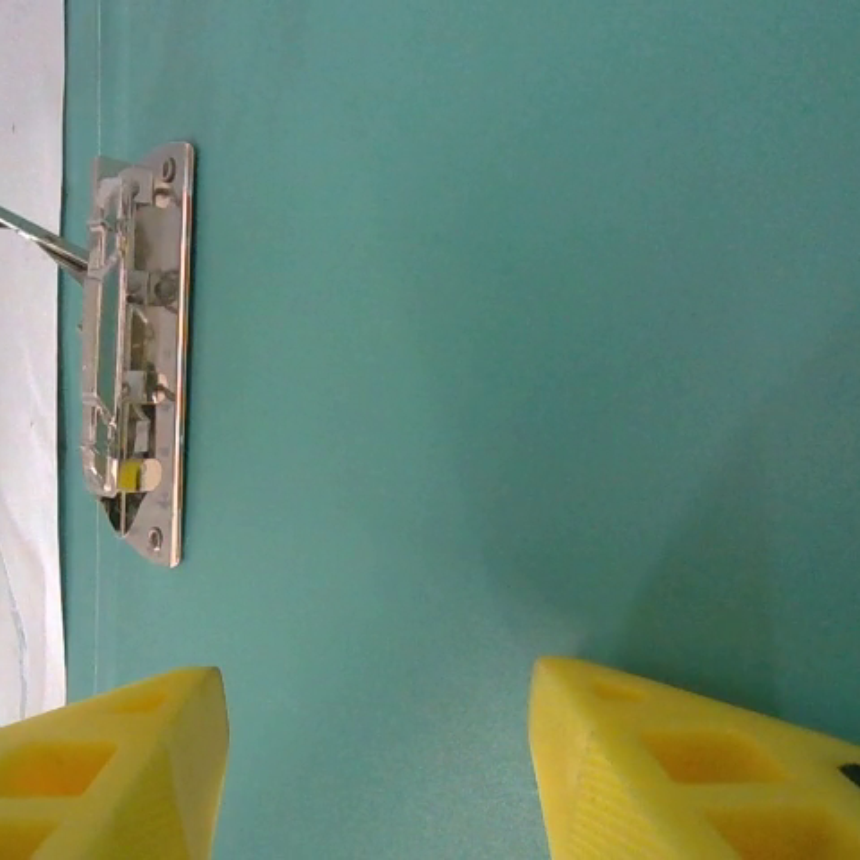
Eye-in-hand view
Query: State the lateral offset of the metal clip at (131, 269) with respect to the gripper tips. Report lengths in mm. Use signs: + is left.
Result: 57
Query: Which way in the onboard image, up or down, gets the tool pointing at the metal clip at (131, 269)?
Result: up
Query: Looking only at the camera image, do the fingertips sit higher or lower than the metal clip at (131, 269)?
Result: lower
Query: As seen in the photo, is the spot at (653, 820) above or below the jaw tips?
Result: below
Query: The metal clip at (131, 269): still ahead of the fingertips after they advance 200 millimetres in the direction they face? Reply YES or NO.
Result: NO
